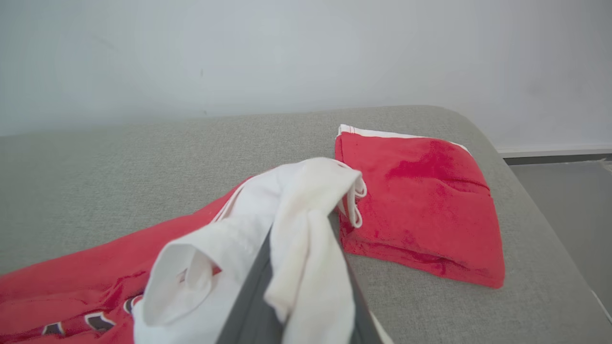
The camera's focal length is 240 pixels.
1. From where this photo was taken, how far away is point <457, 227>?
roughly 0.198 m
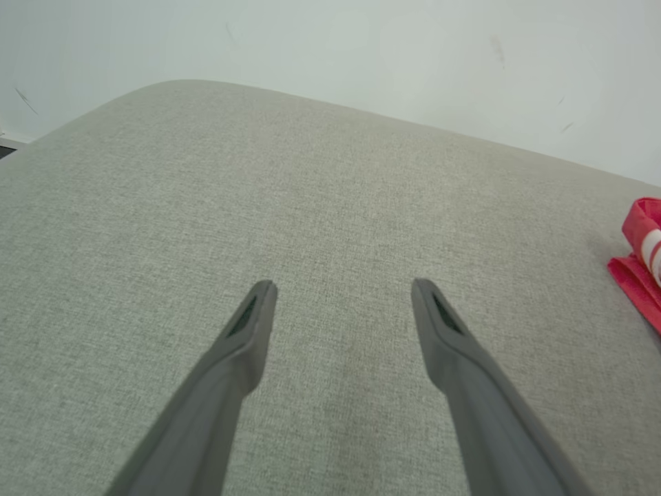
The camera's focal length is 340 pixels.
2. From where this photo was taken, how far away is point <100, 117>?
roughly 0.326 m
